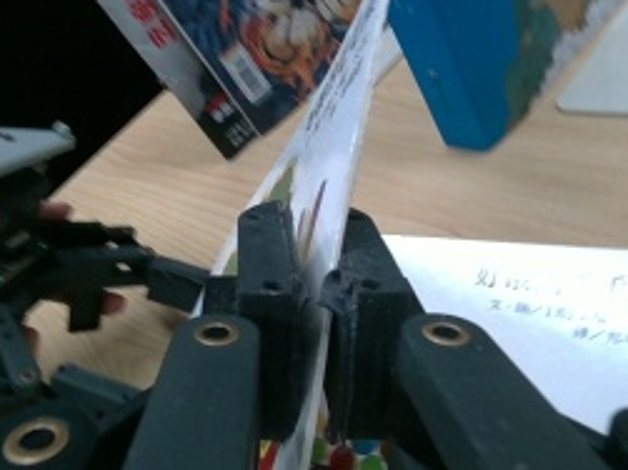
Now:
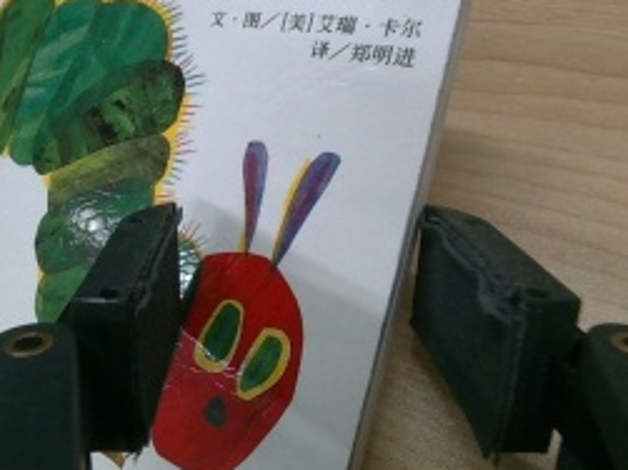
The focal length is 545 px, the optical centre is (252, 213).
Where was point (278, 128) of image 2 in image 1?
hidden
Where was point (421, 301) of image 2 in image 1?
on the gripper
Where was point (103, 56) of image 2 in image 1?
hidden
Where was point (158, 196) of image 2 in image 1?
hidden
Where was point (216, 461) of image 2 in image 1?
out of view
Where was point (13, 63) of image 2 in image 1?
hidden
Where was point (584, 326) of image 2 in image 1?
on the gripper
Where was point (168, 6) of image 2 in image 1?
hidden
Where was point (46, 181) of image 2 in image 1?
hidden
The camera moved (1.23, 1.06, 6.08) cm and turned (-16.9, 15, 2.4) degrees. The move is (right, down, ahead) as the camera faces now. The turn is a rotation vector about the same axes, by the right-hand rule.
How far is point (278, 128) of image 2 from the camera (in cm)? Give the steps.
Match in image 1: hidden, so can't triangulate
Depth ≈ 9.3 cm
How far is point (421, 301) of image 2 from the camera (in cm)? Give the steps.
Match in image 1: it moves with the camera, so can't triangulate
Depth ≈ 9.2 cm
